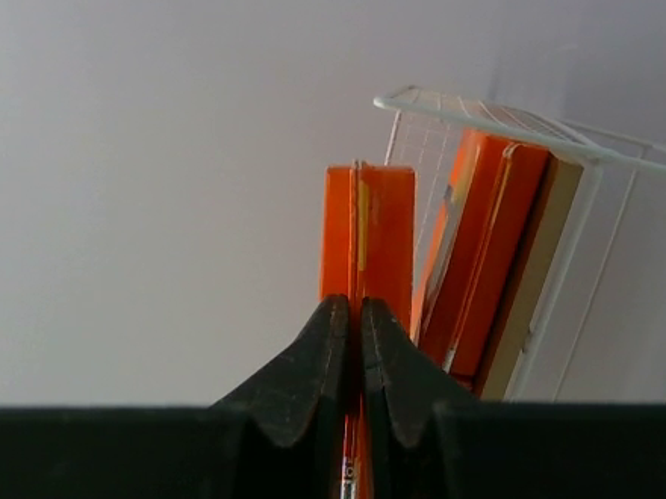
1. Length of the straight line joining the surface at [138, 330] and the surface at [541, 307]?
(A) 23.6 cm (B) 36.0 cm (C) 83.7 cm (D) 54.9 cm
(B)
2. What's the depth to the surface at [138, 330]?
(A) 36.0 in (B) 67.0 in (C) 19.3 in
(C)
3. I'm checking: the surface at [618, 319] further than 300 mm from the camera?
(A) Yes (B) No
(A)
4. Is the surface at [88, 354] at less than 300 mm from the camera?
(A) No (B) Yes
(A)
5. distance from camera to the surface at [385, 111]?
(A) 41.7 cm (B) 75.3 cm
(A)
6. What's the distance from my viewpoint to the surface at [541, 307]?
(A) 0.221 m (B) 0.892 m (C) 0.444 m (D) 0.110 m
(A)
